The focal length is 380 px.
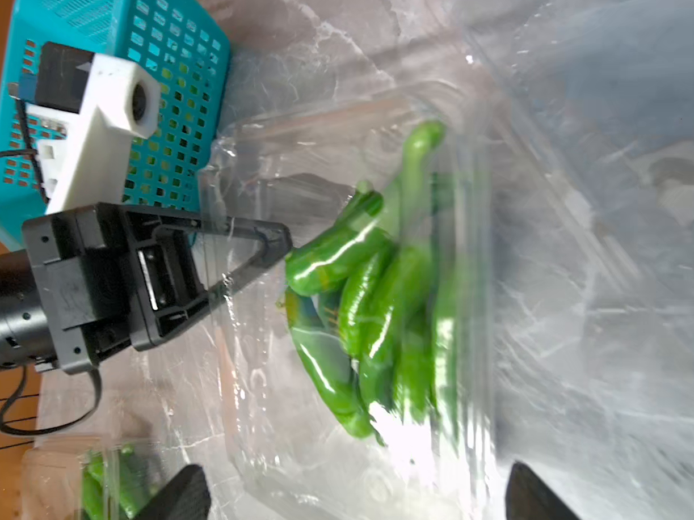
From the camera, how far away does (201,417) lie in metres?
0.34

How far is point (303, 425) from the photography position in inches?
10.26

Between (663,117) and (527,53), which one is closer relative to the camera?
(663,117)

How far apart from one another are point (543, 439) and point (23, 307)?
0.25 meters

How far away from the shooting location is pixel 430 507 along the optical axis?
0.653 feet

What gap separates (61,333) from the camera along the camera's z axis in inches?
6.59

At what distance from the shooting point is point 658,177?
6.11 inches

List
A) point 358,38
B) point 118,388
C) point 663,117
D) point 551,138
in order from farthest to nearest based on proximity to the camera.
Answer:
point 118,388 > point 358,38 > point 551,138 > point 663,117

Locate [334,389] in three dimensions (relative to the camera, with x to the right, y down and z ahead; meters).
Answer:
(-0.006, 0.057, 0.179)

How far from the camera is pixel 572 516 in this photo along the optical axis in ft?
0.24

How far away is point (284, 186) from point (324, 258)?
0.443 feet

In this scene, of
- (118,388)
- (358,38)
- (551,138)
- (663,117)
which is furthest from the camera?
(118,388)

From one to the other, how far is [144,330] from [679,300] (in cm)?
23.4

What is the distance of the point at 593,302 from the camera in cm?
16.5

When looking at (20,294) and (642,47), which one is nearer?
(642,47)

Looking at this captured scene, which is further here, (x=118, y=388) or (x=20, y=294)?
(x=118, y=388)

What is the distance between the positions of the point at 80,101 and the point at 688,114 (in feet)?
0.90

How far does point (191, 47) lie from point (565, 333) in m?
0.33

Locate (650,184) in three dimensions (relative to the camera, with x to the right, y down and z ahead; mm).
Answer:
(126, -29, 157)

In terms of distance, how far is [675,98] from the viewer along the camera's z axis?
154 millimetres

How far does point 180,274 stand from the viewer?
20.7cm

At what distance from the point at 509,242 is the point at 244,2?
0.32 metres

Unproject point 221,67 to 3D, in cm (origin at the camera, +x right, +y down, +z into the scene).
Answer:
(-11.2, -16.2, 35.0)
